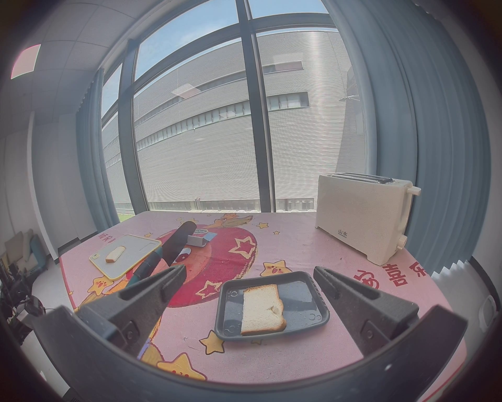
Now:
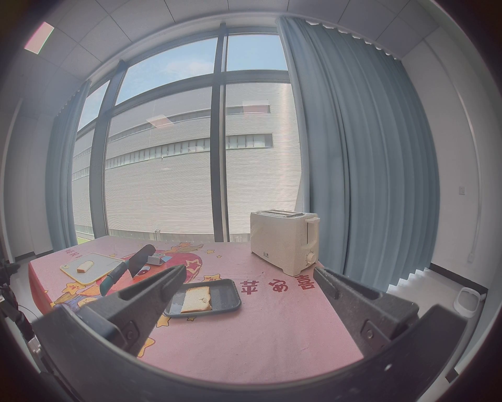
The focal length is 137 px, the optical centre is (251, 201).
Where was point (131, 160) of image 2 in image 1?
[162, 133]
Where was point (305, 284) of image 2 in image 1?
[396, 278]
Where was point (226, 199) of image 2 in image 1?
[272, 163]
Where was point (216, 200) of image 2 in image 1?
[261, 165]
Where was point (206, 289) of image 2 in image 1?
[273, 289]
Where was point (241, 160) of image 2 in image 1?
[288, 116]
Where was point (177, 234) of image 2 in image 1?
[219, 205]
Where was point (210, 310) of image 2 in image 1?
[286, 327]
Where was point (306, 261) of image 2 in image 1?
[396, 246]
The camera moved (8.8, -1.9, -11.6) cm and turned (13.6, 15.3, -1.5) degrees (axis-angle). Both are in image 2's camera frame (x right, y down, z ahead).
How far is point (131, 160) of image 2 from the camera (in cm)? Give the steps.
In image 1: (162, 133)
Lens distortion: too large to triangulate
Estimated depth ≈ 100.3 cm
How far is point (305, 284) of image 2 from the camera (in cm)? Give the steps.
In image 1: (396, 278)
Lens distortion: too large to triangulate
Estimated depth ≈ 29.6 cm
